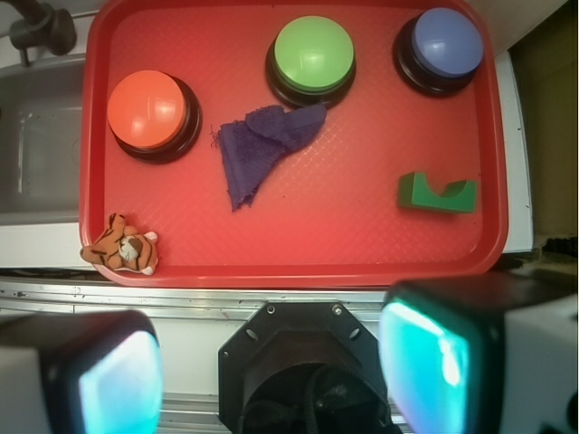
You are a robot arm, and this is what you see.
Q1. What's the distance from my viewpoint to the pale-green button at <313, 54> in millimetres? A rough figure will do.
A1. Close to 263 millimetres.

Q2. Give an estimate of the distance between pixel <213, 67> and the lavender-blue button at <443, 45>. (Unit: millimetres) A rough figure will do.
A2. Somewhere around 223 millimetres.

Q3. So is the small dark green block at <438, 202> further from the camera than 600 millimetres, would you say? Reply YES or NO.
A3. NO

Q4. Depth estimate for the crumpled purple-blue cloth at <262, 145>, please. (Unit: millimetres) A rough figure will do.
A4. Maybe 277 millimetres.

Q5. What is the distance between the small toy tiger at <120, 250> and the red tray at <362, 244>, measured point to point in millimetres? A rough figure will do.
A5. Just about 225 millimetres.

